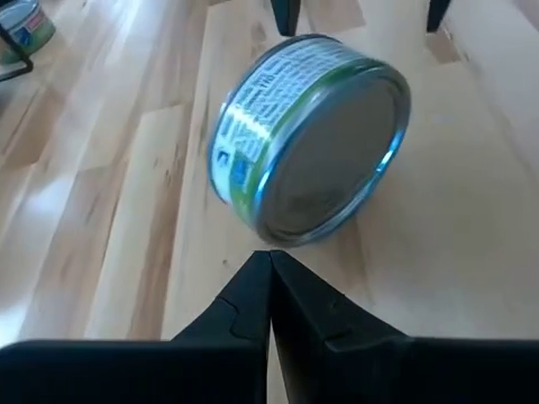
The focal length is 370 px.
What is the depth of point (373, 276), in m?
0.16
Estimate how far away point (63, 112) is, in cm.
32.2
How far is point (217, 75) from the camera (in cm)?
28.4
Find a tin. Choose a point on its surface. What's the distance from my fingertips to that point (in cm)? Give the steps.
Where the fingertips would meet: at (273, 269), depth ≈ 11.0 cm
Tin: at (310, 128), depth ≈ 12.2 cm
Ahead = object depth - fingertip depth = 12.2 - 11.0 = 1.2 cm
Right of the fingertips ≈ 1.4 cm
Down from the fingertips ≈ -4.5 cm
Total distance = √(ahead² + right² + down²) = √(1.2² + 1.4² + (-4.5)²) = 4.9 cm
